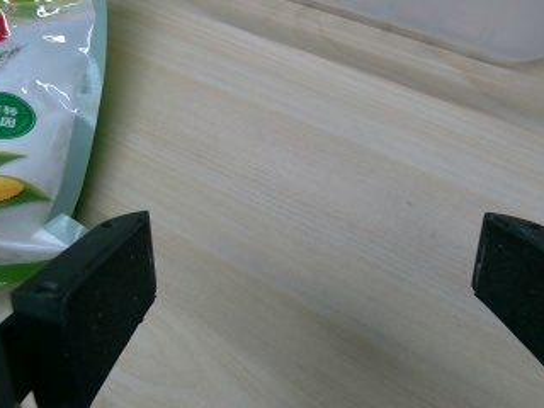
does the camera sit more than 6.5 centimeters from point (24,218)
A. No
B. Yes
B

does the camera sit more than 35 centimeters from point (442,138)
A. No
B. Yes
A

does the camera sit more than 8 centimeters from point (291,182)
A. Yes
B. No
A

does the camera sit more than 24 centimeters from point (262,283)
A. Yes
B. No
B

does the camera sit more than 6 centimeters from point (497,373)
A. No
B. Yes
B

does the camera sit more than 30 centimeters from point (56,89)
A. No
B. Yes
A

